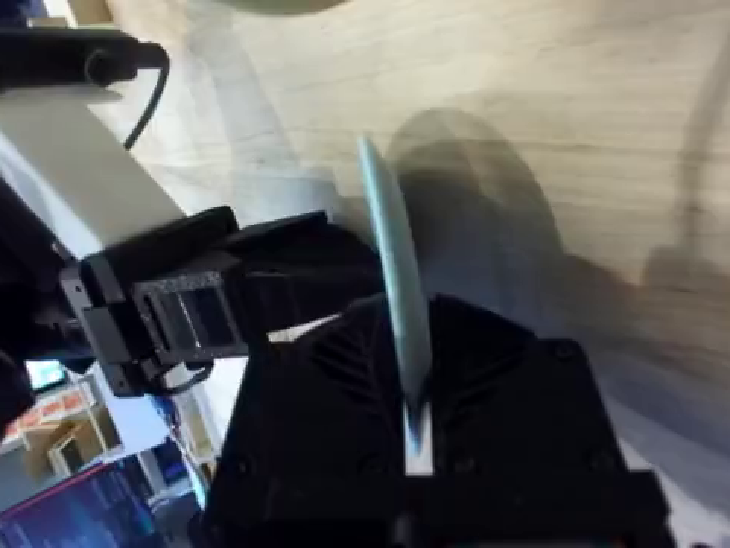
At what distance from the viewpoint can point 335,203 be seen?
0.930 feet

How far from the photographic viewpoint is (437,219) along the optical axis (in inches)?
8.49

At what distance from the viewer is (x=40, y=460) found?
2807 mm

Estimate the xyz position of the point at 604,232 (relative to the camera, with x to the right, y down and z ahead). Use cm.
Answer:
(6.8, -1.2, 15.2)

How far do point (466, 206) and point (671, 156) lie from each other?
0.262 ft

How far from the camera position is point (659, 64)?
0.402 ft

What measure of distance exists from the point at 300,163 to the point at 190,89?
158 millimetres

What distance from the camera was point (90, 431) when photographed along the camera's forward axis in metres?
2.914

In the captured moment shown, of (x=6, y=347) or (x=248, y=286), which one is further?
(x=6, y=347)

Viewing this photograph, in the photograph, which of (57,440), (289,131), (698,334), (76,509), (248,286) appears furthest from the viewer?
(57,440)

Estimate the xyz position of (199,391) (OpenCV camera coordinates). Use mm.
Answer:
(-244, 176, 855)

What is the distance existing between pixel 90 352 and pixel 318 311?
0.470 feet

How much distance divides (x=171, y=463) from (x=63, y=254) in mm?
2280

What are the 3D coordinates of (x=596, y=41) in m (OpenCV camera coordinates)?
(0.058, -0.058, 0.134)

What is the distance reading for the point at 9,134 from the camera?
0.886 ft

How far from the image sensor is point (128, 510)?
1882 mm

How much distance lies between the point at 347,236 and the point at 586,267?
12.8cm

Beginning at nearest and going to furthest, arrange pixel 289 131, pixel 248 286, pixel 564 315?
pixel 564 315
pixel 248 286
pixel 289 131

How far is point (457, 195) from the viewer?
0.656 ft

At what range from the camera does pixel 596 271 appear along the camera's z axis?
0.159 m

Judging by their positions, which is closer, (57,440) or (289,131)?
(289,131)

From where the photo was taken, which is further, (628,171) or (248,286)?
(248,286)

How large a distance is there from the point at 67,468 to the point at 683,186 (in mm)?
3092
